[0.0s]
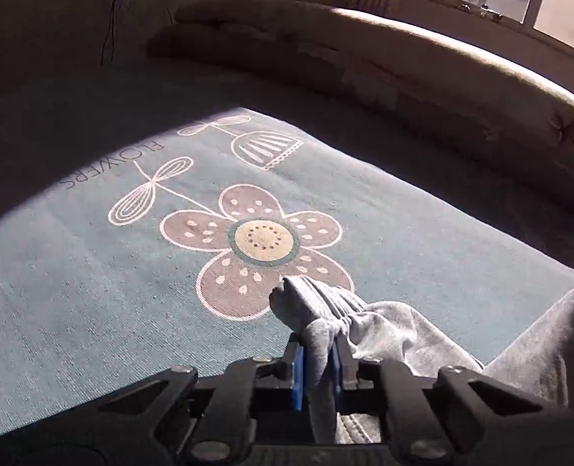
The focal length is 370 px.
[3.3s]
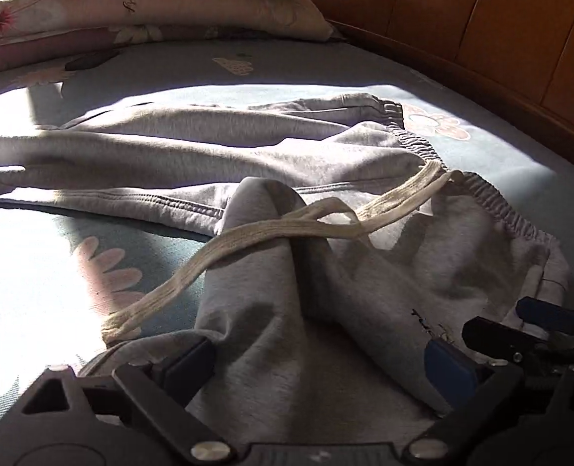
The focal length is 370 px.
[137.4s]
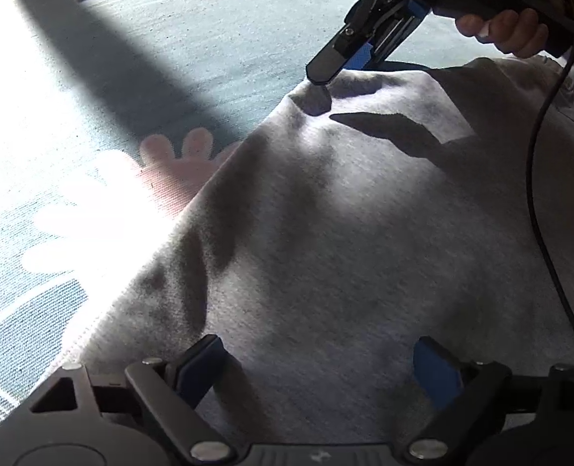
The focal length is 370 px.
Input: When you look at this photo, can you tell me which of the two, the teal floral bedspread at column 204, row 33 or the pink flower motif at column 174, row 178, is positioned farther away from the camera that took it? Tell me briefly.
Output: The teal floral bedspread is the more distant one.
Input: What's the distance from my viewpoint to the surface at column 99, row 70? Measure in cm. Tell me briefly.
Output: It's about 26.0 cm away.
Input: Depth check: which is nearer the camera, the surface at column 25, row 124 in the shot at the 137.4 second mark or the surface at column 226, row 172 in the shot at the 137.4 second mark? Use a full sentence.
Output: It's the surface at column 226, row 172 in the shot at the 137.4 second mark.
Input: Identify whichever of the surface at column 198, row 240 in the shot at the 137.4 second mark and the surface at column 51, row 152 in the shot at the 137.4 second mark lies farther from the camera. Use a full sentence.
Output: The farther one is the surface at column 51, row 152 in the shot at the 137.4 second mark.
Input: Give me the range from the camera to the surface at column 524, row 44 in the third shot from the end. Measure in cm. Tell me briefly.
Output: The depth is 156.9 cm.
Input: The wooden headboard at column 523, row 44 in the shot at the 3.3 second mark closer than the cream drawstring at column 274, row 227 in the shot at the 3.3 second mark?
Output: no
